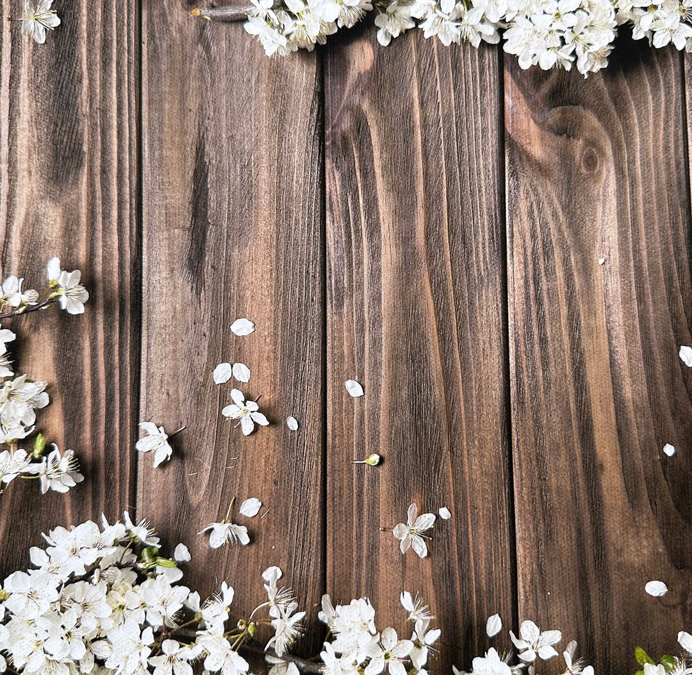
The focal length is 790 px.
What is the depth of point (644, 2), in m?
0.379
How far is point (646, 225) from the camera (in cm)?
40.1
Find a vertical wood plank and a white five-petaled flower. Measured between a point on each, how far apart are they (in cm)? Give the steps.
Vertical wood plank: pixel (225, 277), depth ≈ 40.8 cm
White five-petaled flower: pixel (414, 531), depth ≈ 39.4 cm
Difference in the image plane ≈ 16.1 cm
Depth difference = 40.8 - 39.4 = 1.4 cm
Total distance = √(difference in the image plane² + depth difference²) = √(16.1² + 1.4²) = 16.2 cm
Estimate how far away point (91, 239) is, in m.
0.406
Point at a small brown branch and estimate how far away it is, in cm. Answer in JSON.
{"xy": [223, 13], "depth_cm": 40.6}
